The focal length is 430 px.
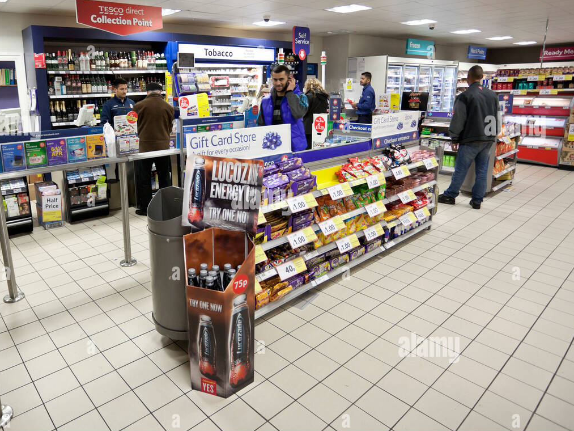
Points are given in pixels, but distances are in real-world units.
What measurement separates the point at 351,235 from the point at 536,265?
221cm

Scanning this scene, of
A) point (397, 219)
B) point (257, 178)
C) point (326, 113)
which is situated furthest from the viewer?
point (326, 113)

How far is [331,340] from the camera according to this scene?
3300mm

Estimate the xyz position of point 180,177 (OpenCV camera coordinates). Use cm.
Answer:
(-165, -59, 655)

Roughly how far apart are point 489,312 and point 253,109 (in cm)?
506

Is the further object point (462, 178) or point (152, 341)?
point (462, 178)

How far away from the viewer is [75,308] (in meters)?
3.64

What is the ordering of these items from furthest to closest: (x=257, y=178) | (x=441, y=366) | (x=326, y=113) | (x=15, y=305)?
(x=326, y=113)
(x=15, y=305)
(x=441, y=366)
(x=257, y=178)

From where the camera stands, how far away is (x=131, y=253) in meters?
4.68

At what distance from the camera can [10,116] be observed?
5.66 metres

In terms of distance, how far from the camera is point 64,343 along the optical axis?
3135 millimetres

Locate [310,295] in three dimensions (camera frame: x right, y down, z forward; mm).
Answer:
(212, 744, 3999)

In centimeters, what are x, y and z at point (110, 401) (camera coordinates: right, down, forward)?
(-109, 115, 256)

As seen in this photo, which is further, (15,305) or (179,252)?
(15,305)

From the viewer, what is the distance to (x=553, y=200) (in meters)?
7.59

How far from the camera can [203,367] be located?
103 inches

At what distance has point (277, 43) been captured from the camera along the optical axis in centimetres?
1194

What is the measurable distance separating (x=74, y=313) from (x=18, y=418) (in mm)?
1242

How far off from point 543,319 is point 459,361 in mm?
1122

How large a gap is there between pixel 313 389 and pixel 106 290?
2288mm

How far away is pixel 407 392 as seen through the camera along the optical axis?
109 inches

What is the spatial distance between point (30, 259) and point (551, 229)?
6.64m
